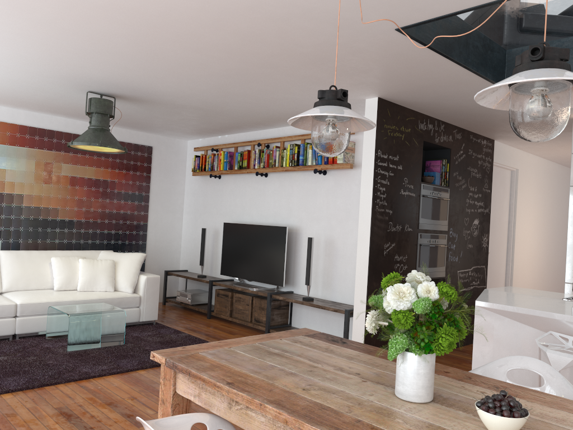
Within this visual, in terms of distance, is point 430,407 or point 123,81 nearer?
point 430,407

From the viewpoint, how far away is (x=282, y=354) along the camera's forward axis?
2204 mm

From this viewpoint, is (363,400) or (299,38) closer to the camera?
(363,400)

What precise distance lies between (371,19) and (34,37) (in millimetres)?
2339

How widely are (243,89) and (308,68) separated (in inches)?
36.4

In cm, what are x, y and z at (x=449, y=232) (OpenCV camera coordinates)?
(180, 19, 549)

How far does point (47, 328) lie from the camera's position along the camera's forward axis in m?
4.93

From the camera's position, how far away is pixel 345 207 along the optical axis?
17.8ft

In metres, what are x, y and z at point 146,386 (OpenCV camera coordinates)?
(-1.07, 1.31, 3.80)

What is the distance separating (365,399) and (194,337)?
3.92m

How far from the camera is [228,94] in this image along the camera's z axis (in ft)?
15.6

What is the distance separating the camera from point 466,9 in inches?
104

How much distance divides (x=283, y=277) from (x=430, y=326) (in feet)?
13.7

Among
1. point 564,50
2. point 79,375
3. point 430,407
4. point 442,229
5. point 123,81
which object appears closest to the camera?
point 564,50

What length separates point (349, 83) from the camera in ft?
13.5

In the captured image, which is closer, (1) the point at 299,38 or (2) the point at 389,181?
(1) the point at 299,38

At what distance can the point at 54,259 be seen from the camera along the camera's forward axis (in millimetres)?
5569

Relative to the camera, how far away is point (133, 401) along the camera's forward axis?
348 centimetres

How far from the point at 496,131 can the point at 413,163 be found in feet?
4.71

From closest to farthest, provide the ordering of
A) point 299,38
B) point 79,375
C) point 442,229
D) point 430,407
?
point 430,407 → point 299,38 → point 79,375 → point 442,229

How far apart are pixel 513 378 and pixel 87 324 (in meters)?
3.63

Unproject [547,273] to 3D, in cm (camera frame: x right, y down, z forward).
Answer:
(404, 90, 767)

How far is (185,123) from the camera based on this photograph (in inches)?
250
